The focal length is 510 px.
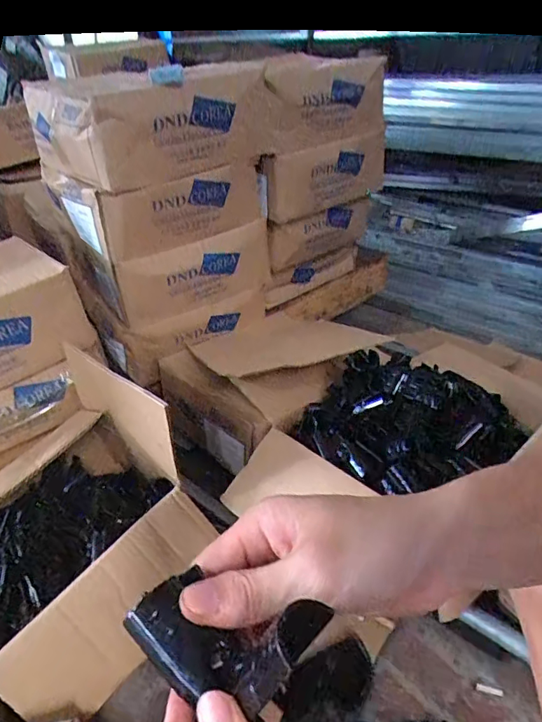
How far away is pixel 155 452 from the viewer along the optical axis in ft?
2.43

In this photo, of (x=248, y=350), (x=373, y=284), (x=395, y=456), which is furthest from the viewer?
(x=373, y=284)

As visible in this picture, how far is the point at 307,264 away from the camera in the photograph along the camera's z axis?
127.7cm

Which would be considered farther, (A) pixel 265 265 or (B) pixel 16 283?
(A) pixel 265 265

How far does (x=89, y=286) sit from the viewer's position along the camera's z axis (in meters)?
1.08

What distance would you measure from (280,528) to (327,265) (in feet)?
3.73

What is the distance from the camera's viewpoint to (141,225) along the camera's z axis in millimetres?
860

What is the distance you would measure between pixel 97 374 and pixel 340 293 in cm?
82.6

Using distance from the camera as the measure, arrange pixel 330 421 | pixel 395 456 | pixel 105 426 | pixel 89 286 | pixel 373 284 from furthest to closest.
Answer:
pixel 373 284 → pixel 89 286 → pixel 105 426 → pixel 330 421 → pixel 395 456

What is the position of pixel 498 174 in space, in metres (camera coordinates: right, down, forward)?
(0.875, -0.718, 1.955)

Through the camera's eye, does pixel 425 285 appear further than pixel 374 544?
Yes

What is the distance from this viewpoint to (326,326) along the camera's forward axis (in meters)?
1.20

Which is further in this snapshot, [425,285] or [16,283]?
[425,285]

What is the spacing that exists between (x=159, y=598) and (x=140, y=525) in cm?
50.2

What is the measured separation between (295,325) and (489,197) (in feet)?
4.54

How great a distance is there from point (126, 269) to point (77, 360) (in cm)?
18.4

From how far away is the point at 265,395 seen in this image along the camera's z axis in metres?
0.85

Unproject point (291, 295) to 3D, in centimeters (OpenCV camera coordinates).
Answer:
(5.0, -16.3, 125.5)

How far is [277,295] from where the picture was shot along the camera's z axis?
1.22 metres

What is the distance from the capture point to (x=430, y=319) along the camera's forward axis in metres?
1.53

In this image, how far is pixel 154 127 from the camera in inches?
30.66

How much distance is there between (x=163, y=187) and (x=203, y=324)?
29.1 centimetres

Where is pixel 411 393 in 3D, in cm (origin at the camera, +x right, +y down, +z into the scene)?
(19.0, 4.4, 68.6)
